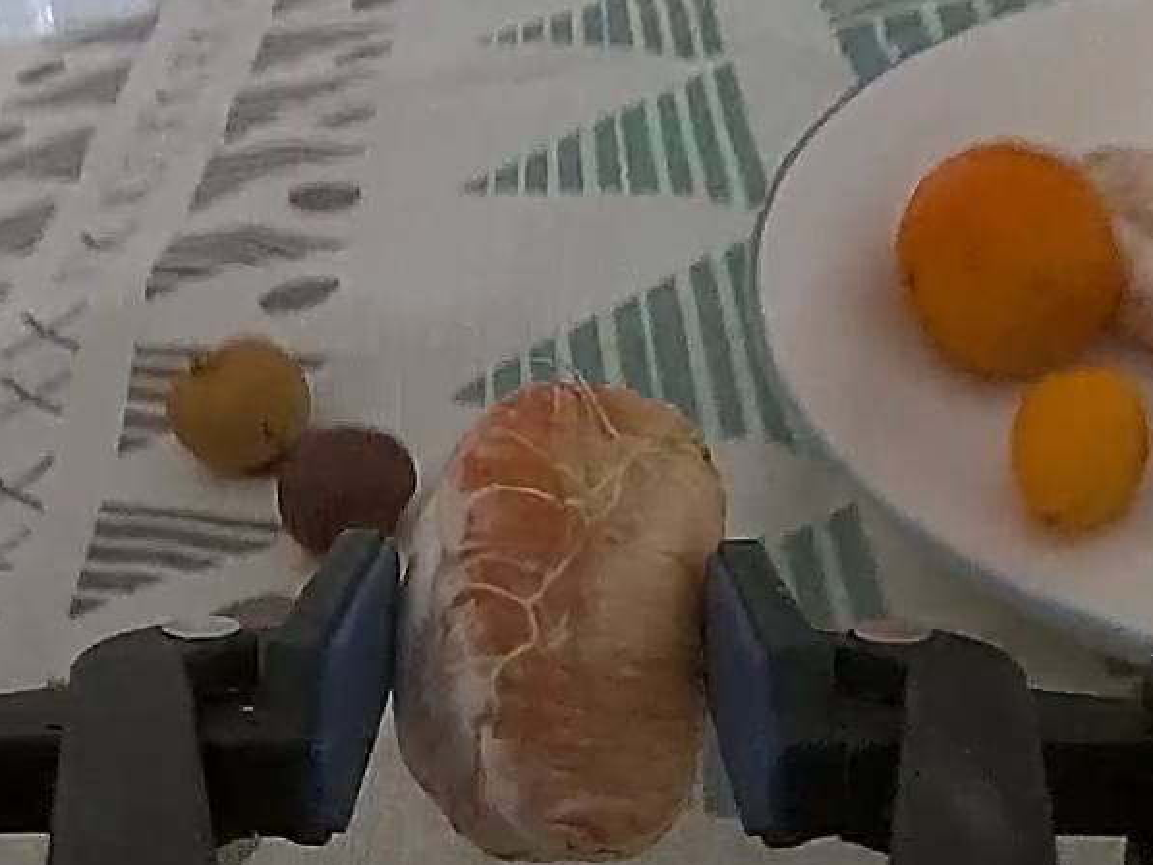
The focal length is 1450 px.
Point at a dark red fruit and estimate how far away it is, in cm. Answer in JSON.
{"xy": [346, 483], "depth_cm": 24.7}
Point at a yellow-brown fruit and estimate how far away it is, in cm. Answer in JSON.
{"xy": [240, 406], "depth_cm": 27.3}
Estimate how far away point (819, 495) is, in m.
0.243
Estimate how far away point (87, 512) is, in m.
0.278
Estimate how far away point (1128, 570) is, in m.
0.207
